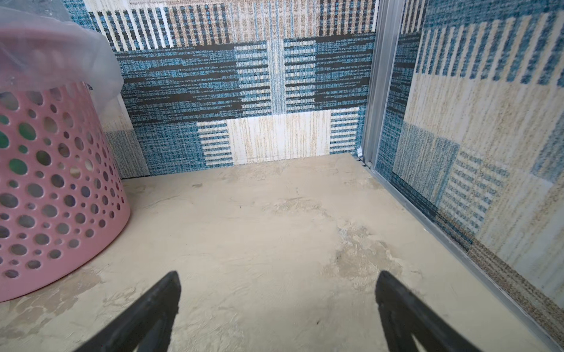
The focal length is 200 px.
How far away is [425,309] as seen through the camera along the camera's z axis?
72mm

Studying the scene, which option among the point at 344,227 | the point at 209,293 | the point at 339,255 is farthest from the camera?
the point at 344,227

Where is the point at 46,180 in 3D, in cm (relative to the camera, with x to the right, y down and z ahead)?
(-25.5, 0.4, 21.1)

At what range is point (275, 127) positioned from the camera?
0.485 m

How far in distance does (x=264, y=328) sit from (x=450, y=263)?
23.1 cm

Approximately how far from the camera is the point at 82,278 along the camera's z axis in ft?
0.829

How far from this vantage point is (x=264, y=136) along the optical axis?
49.1 centimetres

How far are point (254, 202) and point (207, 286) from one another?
154 millimetres

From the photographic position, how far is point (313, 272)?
9.72 inches

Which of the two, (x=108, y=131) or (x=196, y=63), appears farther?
(x=108, y=131)

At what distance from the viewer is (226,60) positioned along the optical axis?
412 mm

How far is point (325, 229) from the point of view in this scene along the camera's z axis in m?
0.304

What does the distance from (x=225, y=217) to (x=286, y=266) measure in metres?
0.137

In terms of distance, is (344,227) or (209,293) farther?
(344,227)

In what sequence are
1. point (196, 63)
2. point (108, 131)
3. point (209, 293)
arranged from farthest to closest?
point (108, 131) → point (196, 63) → point (209, 293)

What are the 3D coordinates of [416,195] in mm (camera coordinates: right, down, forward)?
(257, 35, 389)

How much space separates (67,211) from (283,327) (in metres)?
0.278

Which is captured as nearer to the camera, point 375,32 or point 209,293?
point 209,293

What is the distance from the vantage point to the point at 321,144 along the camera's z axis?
0.516 m

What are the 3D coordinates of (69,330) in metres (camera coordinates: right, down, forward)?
(-0.218, 0.149, 0.203)

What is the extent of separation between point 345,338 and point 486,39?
35.7 cm

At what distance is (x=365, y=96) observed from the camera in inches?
18.72

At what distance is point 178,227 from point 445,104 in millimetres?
456
